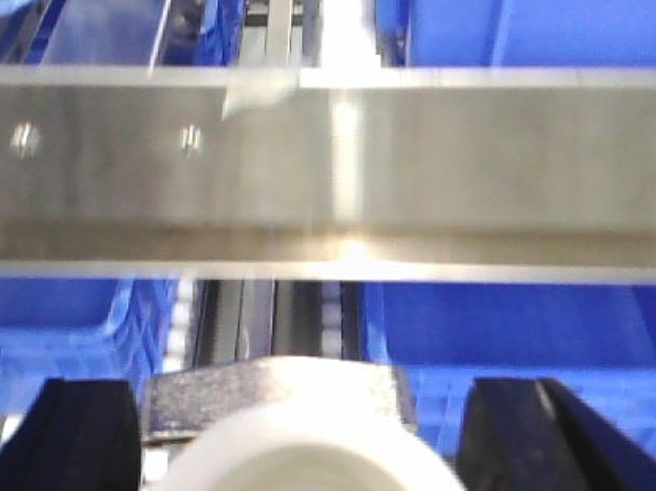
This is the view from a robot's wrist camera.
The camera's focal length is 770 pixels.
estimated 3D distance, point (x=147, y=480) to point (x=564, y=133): 0.232m
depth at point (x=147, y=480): 0.104m
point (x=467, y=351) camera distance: 0.874m
